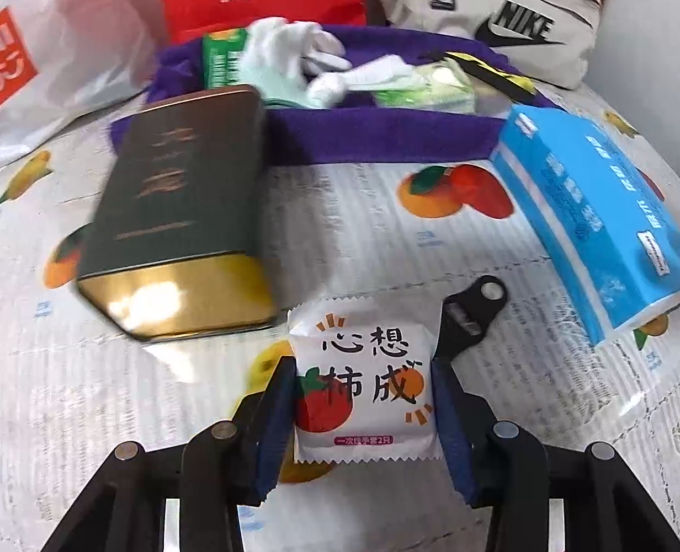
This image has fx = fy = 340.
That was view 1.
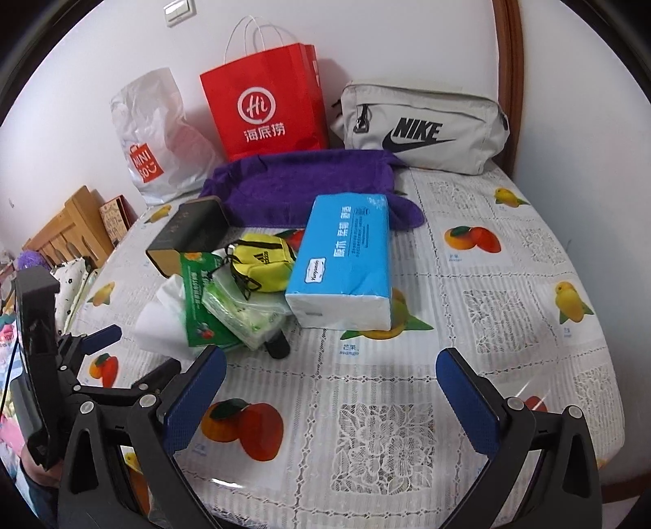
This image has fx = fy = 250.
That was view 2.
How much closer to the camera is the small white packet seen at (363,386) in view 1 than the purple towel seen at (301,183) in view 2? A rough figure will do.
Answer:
34 cm
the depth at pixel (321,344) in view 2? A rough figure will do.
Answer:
23 cm
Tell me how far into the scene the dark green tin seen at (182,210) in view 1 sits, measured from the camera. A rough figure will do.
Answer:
11 cm
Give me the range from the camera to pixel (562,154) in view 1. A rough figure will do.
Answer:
16 cm
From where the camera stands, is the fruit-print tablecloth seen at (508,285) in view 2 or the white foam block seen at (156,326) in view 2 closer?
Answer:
The white foam block
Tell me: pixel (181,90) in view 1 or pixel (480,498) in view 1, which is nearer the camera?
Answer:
Pixel (480,498) in view 1
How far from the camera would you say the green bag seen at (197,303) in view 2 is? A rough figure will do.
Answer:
22 cm
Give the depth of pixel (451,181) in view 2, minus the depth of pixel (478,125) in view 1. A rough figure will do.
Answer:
20 cm
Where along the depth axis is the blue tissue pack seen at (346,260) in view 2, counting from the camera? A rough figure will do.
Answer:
22 cm
